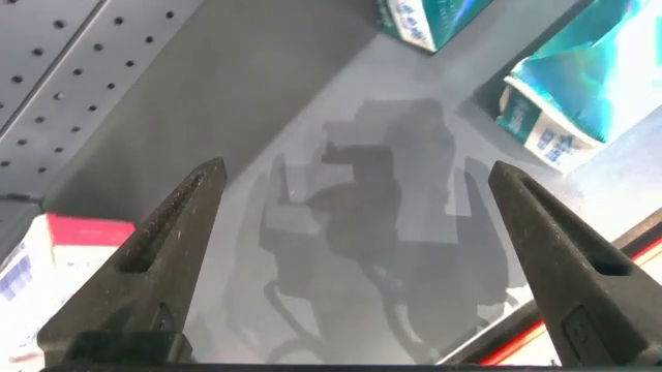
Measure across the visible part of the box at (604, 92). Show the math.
True size ≈ 3.8 cm
Opposite edges: (556, 34), (632, 126)
Size in pixels = √((632 - 556)² + (126 - 34)²) = 119 px
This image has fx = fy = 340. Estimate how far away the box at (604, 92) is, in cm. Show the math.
Distance from the camera = focal length · true size / size in pixels = 340 · 3.8 / 119 = 10.9 cm
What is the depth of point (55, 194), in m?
0.298
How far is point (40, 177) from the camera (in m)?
0.290
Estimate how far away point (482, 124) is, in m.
0.165
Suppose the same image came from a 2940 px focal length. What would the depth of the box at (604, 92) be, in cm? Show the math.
Distance from the camera = focal length · true size / size in pixels = 2940 · 3.8 / 119 = 93.9 cm
